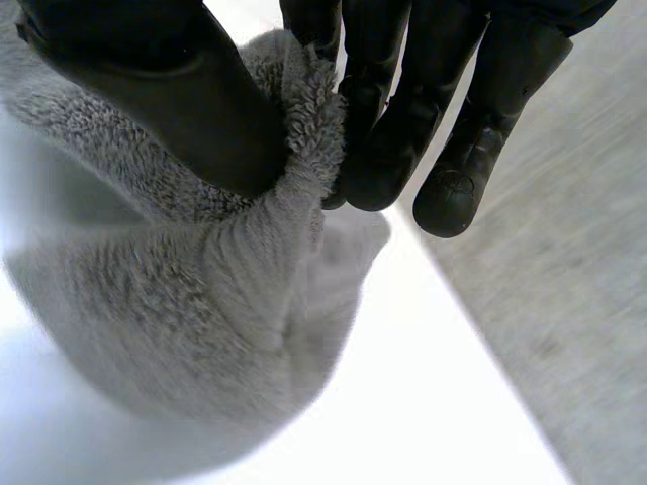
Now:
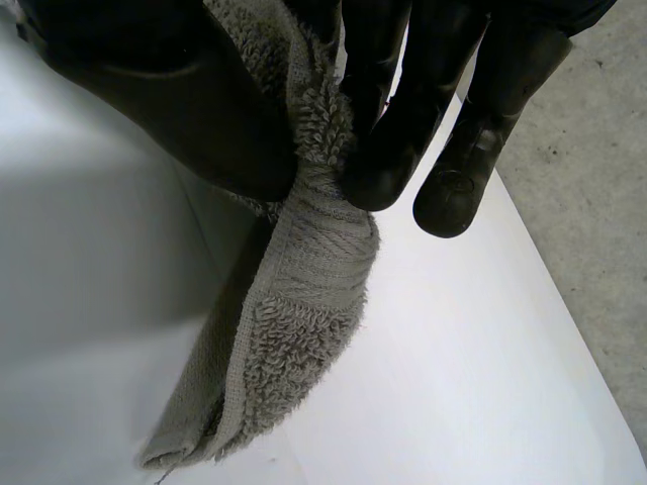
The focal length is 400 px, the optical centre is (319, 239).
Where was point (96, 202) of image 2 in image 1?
out of view
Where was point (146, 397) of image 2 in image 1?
out of view
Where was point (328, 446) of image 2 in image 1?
out of view
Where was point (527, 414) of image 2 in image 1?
out of view
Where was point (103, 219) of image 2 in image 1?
out of view
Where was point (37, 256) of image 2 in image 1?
out of view
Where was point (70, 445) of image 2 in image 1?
out of view
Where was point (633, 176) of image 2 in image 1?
[639, 376]
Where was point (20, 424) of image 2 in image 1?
out of view
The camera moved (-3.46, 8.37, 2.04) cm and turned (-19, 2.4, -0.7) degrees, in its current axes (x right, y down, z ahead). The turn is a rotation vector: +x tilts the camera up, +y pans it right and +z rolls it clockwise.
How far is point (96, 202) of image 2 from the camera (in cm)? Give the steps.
In image 1: out of view, so can't triangulate
Depth by eye ≈ 13.5 cm
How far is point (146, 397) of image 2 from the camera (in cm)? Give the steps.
In image 1: out of view, so can't triangulate
Depth by eye ≈ 12.2 cm
